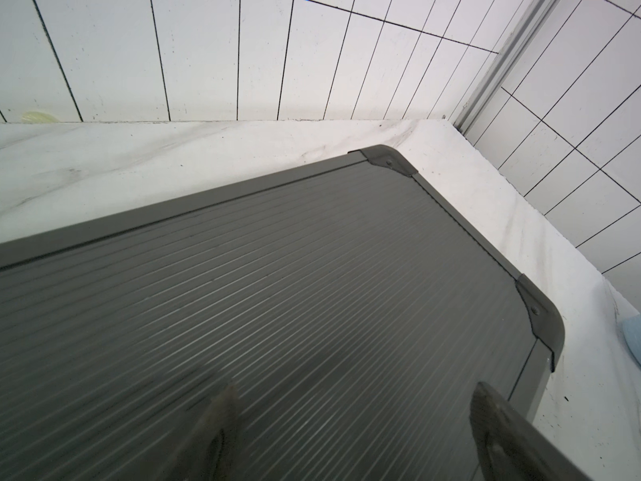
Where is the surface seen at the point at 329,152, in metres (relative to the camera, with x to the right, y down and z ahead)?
(0.014, -0.112, 0.366)

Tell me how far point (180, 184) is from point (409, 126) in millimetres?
396

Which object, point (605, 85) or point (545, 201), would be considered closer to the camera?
point (605, 85)

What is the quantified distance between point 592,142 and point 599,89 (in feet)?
0.256

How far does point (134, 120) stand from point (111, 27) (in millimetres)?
81

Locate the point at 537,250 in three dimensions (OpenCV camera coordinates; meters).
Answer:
(0.330, 0.014, 0.382)

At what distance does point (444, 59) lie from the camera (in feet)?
1.488

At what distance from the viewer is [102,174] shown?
0.831 feet

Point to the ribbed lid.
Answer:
(281, 312)

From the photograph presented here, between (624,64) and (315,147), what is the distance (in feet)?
1.645

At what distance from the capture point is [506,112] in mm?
532

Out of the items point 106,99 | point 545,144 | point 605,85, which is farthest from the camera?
point 545,144

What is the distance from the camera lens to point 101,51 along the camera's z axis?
0.853 feet

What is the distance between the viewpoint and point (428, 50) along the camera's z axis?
428mm

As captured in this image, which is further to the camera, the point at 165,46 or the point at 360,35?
the point at 360,35

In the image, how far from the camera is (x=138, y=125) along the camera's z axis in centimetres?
29.8

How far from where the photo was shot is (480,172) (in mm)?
468

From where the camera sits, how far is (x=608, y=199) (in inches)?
16.72
